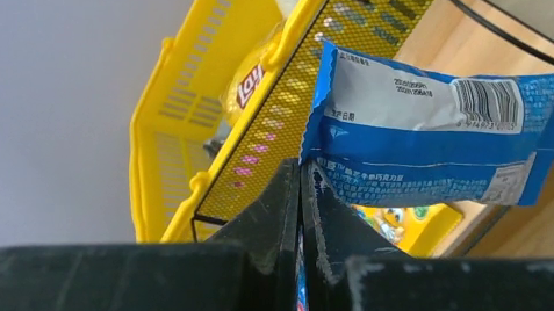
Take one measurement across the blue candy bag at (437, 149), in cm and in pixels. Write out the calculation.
Actual span: about 4.6 cm
Opposite edges: (432, 203), (446, 74)
Apparent span = sqrt((446 - 432)^2 + (203 - 74)^2) = 130 px
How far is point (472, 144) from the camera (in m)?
0.156
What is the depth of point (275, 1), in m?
0.669
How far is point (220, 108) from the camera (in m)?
0.741
